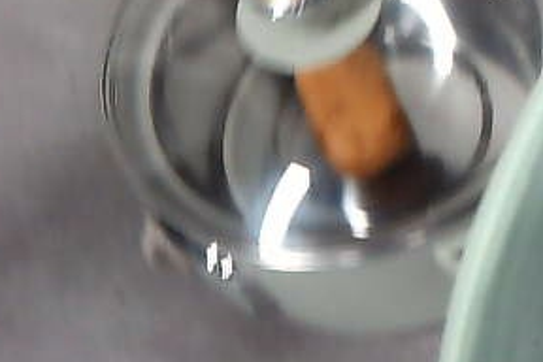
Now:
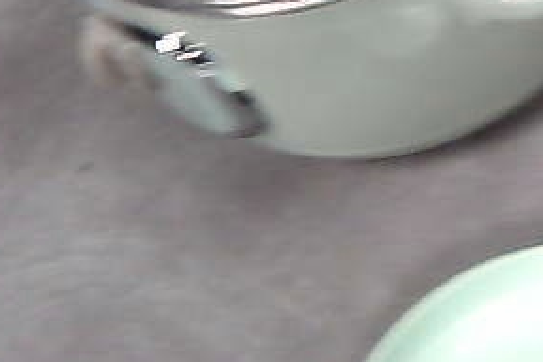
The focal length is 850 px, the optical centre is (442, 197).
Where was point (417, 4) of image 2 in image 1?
[407, 263]
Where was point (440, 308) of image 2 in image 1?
out of view
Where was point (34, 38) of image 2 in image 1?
[84, 177]
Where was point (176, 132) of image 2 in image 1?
[199, 278]
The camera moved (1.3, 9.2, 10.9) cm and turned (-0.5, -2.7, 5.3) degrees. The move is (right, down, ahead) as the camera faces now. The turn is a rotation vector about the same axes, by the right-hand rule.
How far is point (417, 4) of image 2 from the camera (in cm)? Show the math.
Same point in image 1: (407, 263)
Lens distortion: small
Corrected for the turn = (407, 263) rotated by (0.5, 2.7, -5.3) degrees = (453, 257)
Shift in y = 257 − 4 = 253 px
Pixels from centre = 257 − 197 = 60 px
Depth = (focal length × move down − pixels from centre × move ahead) / shift = (850 × 9.2 − 60 × 10.9) / 253 = (7820 − 654) / 253 = 7166 / 253 = 28.3 cm
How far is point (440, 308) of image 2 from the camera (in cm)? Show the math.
Same point in image 1: out of view, so can't triangulate
Depth ≈ 34.5 cm
